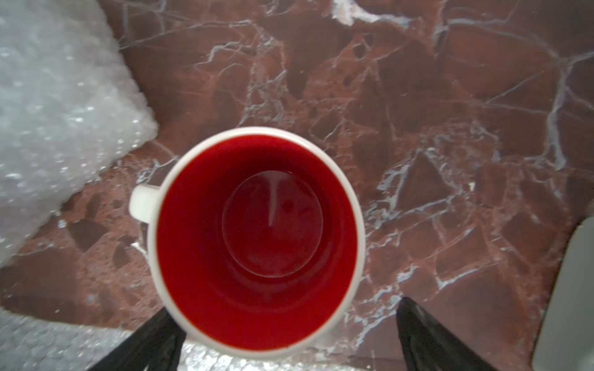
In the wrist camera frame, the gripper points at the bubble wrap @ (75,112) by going up.
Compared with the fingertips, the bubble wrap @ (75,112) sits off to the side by 10.5cm to the left.
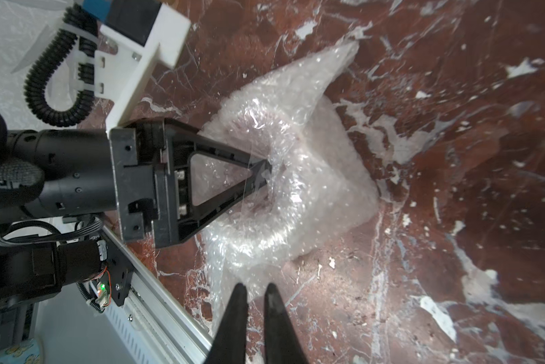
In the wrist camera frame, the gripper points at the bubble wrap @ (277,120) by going up.
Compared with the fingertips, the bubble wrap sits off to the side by 1.3cm to the right.
